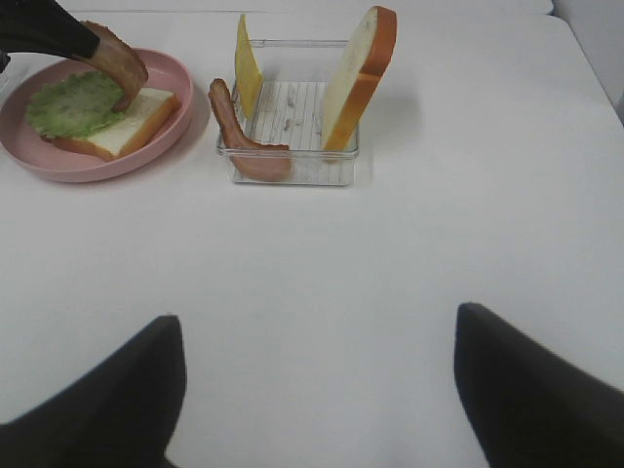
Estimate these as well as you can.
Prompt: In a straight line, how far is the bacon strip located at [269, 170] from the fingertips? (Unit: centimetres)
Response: The fingertips are 35.6 centimetres from the bacon strip located at [269, 170].

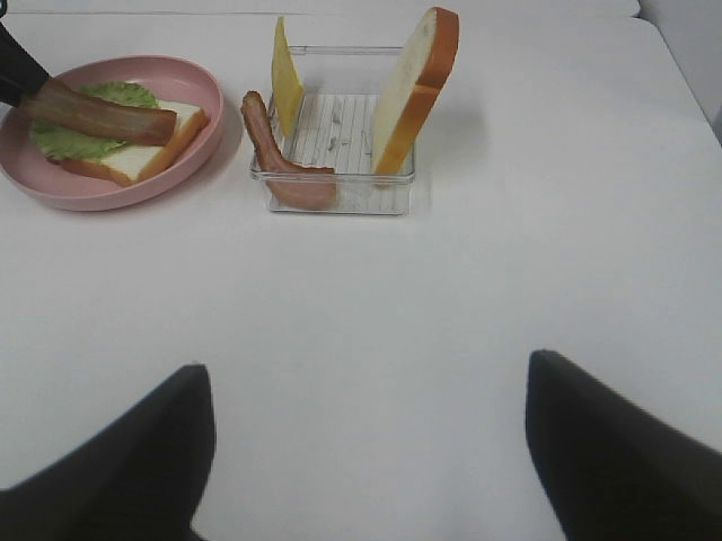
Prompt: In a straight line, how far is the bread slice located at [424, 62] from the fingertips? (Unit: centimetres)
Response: The fingertips are 34.4 centimetres from the bread slice located at [424, 62].

